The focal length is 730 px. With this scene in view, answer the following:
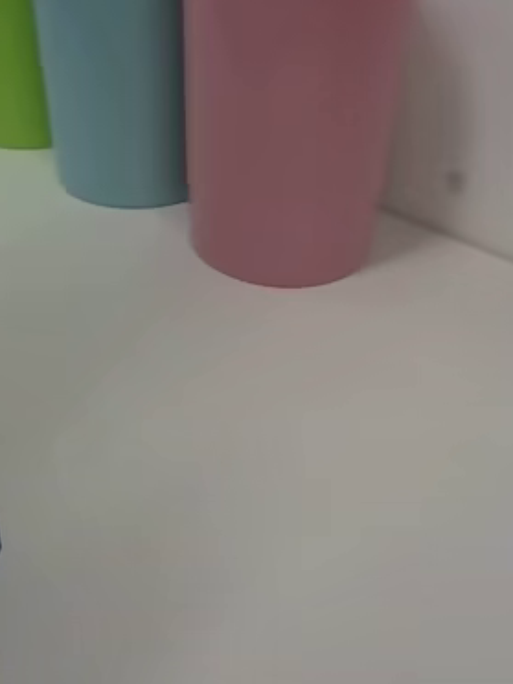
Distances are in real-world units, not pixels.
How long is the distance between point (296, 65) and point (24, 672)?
352 mm

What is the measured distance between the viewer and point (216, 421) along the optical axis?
42.3 centimetres

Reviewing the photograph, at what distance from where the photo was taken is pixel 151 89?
21.94 inches

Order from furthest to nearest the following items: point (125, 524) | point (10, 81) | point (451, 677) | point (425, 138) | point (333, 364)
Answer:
point (10, 81)
point (425, 138)
point (333, 364)
point (125, 524)
point (451, 677)

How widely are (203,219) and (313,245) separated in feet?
0.284

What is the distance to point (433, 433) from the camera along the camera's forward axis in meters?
0.426

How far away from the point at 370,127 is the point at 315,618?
313 millimetres

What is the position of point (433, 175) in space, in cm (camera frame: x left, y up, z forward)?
(-14.8, 14.0, 60.1)

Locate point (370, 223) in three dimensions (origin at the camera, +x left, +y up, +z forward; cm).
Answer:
(-8.7, 9.1, 55.1)

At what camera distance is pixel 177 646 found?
315 mm

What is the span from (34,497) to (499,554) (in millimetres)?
236

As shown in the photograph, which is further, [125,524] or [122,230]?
[122,230]

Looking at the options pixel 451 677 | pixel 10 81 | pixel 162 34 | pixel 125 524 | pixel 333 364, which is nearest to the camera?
pixel 451 677

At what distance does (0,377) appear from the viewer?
44.3 cm

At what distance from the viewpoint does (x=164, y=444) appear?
0.407 m

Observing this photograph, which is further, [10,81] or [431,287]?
[10,81]

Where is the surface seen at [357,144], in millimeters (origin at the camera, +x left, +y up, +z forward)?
(-68, 134, 482)

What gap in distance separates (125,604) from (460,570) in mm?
159

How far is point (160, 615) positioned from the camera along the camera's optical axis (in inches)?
12.82

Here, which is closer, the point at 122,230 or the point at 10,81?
the point at 122,230

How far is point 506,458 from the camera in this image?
41.3cm

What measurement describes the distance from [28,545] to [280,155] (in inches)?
11.05

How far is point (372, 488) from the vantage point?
390 millimetres
